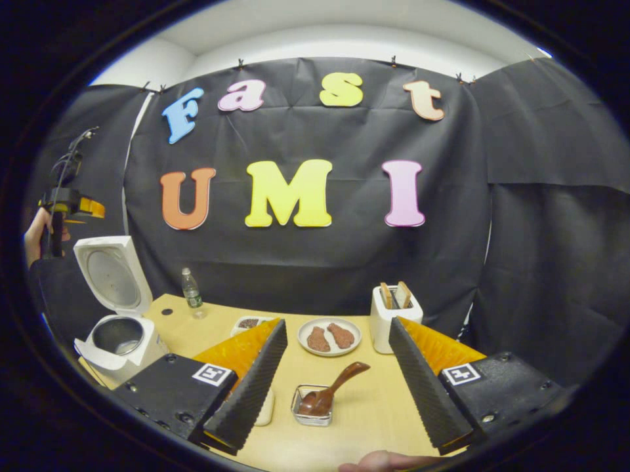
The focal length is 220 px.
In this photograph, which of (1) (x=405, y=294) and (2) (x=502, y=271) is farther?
(2) (x=502, y=271)

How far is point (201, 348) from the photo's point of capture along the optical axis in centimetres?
51.5

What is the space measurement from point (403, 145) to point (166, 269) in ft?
4.348

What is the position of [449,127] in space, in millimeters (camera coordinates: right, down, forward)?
(647, -625, 750)

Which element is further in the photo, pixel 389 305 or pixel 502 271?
pixel 502 271

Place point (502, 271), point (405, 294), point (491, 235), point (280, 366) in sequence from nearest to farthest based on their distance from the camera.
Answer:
1. point (280, 366)
2. point (405, 294)
3. point (502, 271)
4. point (491, 235)

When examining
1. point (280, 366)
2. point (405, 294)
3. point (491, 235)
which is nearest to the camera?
point (280, 366)

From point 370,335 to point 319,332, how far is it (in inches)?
6.73

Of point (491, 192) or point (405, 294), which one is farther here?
point (491, 192)

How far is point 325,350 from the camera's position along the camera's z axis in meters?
0.536

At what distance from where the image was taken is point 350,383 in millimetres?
397

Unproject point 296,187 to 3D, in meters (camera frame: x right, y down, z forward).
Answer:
(-0.080, -0.225, 0.846)

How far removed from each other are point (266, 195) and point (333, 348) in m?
0.699

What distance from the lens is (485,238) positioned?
2.556 feet

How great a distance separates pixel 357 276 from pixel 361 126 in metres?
0.760

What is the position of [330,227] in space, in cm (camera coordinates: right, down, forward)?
(6.2, -3.8, 85.0)

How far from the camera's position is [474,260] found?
803 mm

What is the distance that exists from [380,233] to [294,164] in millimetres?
489

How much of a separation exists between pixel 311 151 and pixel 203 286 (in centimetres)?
85.0

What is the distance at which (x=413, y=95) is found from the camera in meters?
0.761

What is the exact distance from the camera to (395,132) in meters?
0.794

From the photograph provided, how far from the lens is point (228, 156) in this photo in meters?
0.828

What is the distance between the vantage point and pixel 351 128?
2.662ft
